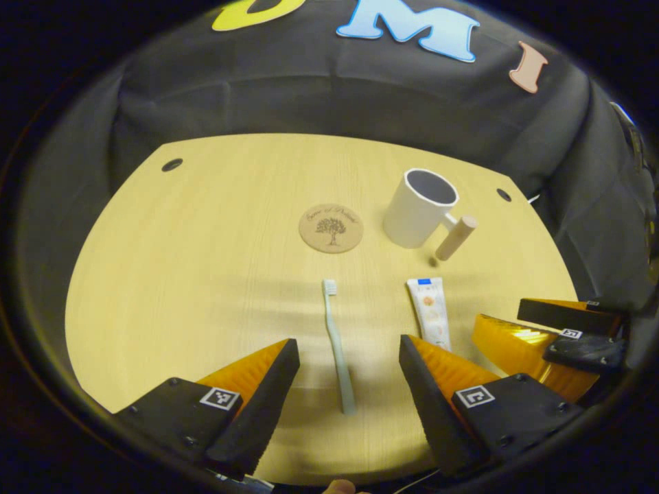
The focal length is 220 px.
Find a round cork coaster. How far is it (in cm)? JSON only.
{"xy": [330, 224], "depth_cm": 33.1}
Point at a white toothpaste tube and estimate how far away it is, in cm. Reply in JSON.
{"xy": [428, 293], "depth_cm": 25.5}
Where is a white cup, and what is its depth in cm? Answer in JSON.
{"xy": [425, 200], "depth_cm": 24.5}
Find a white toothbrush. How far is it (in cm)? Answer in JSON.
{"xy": [349, 407], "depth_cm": 16.9}
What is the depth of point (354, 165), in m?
0.453
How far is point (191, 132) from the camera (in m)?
0.536
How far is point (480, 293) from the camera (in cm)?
29.5
